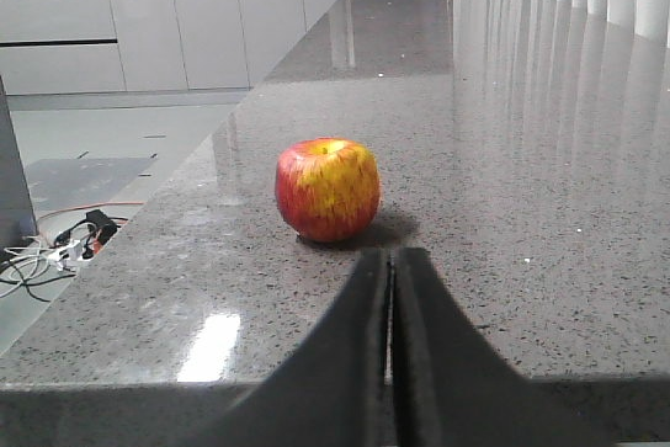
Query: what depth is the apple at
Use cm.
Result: It's about 39.3 cm away.
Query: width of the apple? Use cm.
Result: About 7.1 cm, judging by the image.
